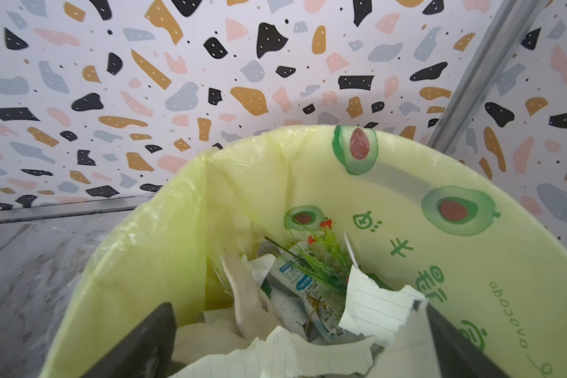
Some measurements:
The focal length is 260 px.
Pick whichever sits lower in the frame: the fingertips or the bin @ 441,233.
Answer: The fingertips are lower in the frame.
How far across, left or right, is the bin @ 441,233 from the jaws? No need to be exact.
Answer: Roughly 4 in right for the bin @ 441,233.
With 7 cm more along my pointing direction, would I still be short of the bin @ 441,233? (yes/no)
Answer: yes
